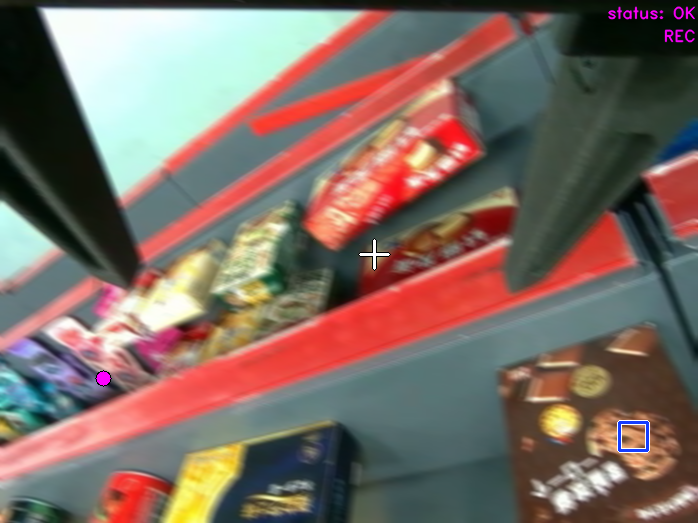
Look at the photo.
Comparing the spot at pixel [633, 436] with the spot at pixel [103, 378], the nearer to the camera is the spot at pixel [633, 436].
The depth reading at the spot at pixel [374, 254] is 802mm.
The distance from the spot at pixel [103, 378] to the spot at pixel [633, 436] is 1047mm.
